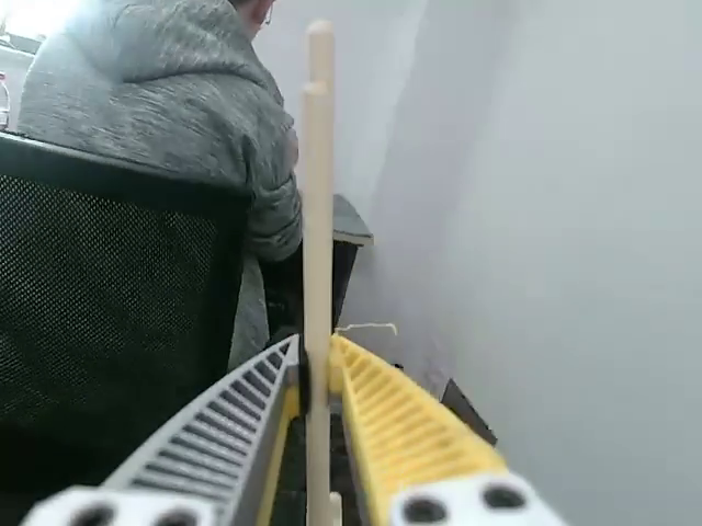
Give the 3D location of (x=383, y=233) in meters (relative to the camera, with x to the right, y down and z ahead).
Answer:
(0.127, -0.067, 1.421)

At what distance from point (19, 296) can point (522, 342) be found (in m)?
0.874

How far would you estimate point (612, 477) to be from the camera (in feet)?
2.507

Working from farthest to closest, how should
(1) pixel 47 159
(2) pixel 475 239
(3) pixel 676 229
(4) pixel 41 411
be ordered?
(2) pixel 475 239
(3) pixel 676 229
(4) pixel 41 411
(1) pixel 47 159

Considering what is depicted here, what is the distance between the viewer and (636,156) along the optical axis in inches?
31.09

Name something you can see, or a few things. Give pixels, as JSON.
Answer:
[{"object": "held chopstick", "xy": [318, 186]}]

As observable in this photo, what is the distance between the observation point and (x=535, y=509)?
71 millimetres

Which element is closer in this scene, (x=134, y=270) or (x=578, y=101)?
(x=134, y=270)

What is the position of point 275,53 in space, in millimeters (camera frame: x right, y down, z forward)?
(-179, -581, 1421)

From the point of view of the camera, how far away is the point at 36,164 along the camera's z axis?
1.389ft

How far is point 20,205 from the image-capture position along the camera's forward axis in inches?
17.15

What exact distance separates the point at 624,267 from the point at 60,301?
77.9 cm

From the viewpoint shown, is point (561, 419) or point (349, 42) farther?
point (349, 42)

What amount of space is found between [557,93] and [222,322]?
0.816 meters

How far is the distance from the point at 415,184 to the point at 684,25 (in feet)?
2.382

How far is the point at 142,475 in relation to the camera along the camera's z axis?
8.0 centimetres

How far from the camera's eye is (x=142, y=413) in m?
0.548

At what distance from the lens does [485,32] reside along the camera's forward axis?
1.214 meters
